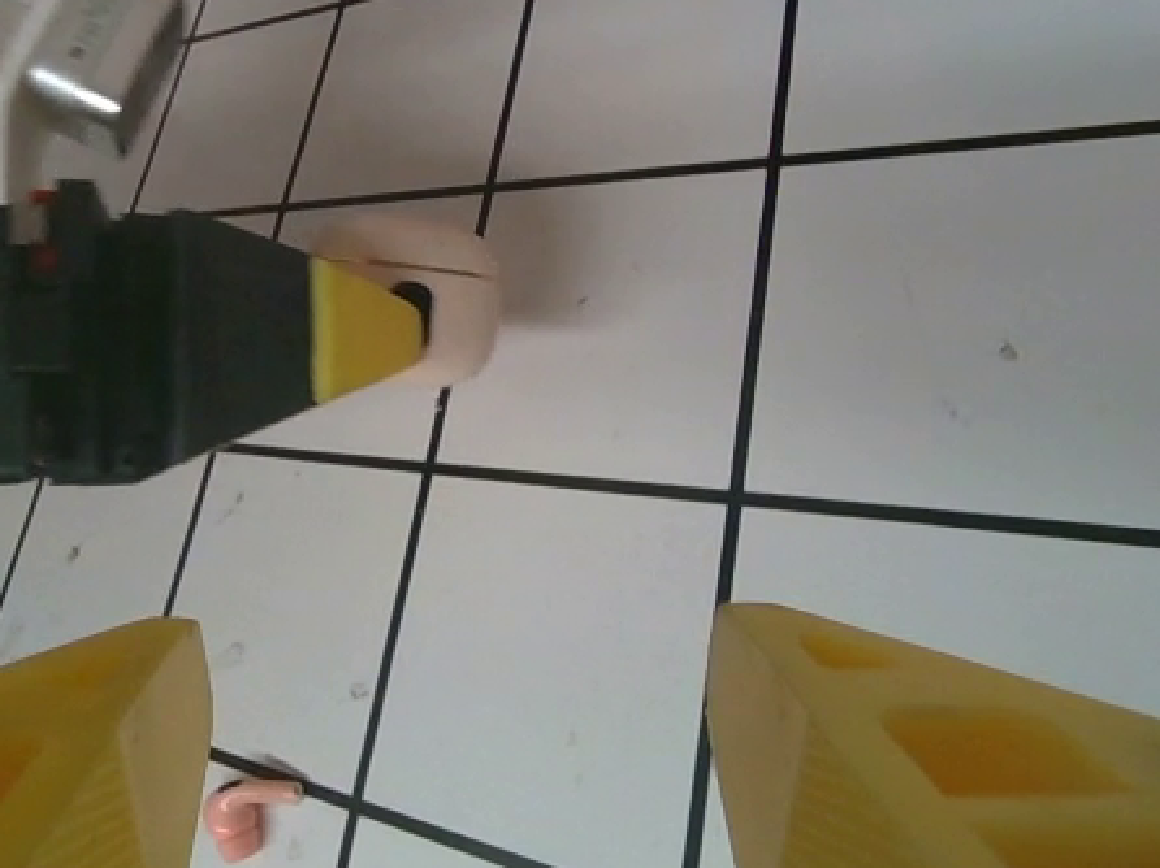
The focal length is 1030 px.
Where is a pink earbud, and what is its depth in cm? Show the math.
Position in the image: (232, 812)
Edges: (216, 841), (276, 781)
Size in pixels = sqrt((276 - 216)^2 + (841 - 781)^2) = 85 px
True size ≈ 2.5 cm
Depth = focal length * true size / size in pixels = 1030 * 2.5 / 85 = 30.3 cm
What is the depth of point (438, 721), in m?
0.291
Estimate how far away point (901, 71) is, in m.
0.290
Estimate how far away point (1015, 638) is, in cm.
22.3
